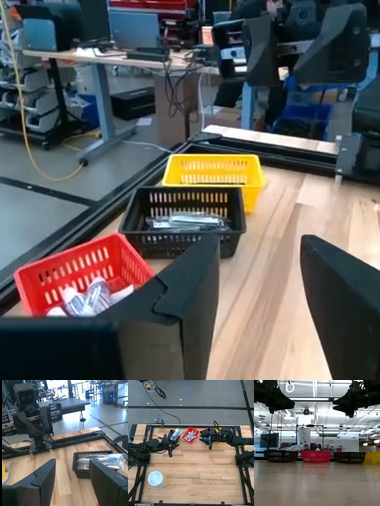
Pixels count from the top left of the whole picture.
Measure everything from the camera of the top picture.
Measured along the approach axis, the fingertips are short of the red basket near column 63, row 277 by 22 centimeters.
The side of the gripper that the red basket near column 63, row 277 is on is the left.
